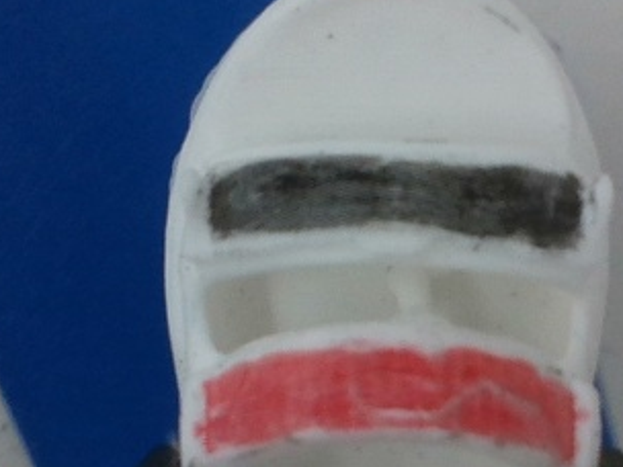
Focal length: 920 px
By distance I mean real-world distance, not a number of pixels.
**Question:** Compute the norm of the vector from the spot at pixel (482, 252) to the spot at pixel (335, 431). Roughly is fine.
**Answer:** 3 cm

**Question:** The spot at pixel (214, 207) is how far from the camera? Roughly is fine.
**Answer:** 11 cm

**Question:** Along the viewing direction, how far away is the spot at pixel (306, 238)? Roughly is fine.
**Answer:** 11 cm

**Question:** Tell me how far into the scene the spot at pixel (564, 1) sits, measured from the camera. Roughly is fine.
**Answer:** 16 cm

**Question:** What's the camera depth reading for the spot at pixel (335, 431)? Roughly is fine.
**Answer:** 10 cm

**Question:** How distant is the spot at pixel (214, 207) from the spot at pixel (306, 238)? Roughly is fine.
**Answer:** 1 cm

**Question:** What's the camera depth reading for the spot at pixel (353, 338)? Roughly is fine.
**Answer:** 10 cm

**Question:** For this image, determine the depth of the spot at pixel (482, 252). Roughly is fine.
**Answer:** 11 cm

